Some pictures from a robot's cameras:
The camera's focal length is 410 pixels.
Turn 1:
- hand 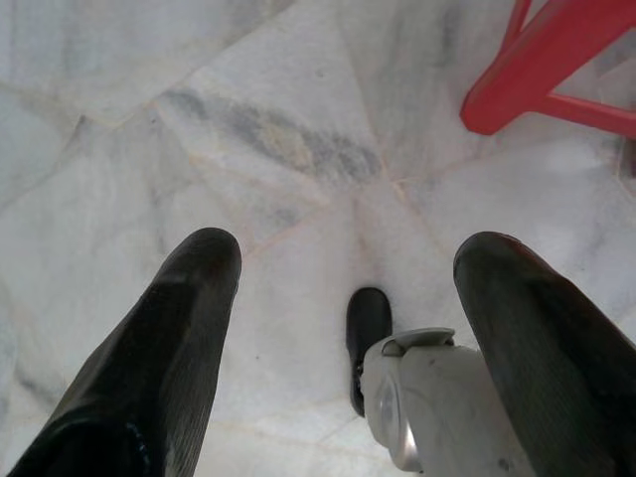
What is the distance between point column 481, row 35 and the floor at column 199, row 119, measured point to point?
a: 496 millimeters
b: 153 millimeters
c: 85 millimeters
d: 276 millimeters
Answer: a
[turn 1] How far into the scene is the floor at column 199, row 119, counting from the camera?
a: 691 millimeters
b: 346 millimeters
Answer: a
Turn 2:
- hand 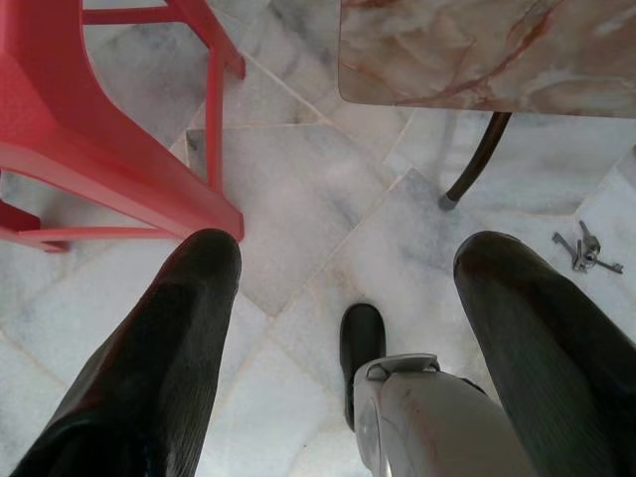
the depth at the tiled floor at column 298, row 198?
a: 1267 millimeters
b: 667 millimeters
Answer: b
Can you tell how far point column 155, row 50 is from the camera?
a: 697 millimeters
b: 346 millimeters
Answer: a
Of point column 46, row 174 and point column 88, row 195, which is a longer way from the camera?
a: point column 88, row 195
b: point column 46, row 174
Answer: a
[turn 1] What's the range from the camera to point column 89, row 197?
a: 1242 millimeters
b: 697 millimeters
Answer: b
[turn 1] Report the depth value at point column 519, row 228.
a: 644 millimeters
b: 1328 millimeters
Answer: a
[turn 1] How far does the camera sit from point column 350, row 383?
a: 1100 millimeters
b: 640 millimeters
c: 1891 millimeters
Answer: b
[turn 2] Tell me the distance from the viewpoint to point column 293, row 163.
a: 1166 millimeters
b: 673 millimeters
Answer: b
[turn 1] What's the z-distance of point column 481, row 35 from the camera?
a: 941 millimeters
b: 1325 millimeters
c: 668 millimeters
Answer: c
